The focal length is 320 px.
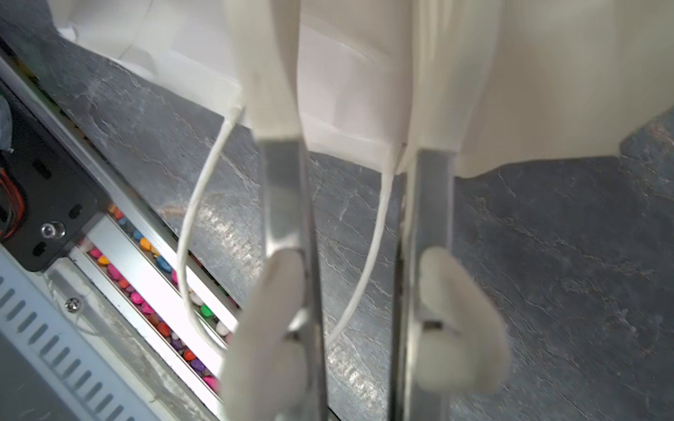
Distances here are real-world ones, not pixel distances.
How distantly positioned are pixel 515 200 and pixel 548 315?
3.18 inches

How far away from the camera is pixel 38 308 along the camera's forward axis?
24.1 centimetres

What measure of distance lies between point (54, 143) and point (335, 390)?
0.256m

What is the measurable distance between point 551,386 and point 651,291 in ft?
0.312

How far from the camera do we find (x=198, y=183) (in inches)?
9.28

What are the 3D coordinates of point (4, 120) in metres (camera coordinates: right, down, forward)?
(-0.219, -0.055, 0.231)

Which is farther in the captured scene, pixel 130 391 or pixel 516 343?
pixel 130 391

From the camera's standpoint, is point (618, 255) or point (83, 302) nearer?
point (618, 255)

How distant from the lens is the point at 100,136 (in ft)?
0.797

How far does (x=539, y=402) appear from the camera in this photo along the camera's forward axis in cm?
21.4

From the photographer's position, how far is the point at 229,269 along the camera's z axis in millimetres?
233

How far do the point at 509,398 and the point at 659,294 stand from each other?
128mm

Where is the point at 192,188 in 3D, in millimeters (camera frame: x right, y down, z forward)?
(-102, -14, 237)

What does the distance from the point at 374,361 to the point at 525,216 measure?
0.473 ft

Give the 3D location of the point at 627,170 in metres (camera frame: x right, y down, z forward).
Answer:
(0.205, -0.026, 0.213)

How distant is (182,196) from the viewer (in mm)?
238

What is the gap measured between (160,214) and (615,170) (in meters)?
0.324

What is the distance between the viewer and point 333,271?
22.6 cm

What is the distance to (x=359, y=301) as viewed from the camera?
0.737 ft

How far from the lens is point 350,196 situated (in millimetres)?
227
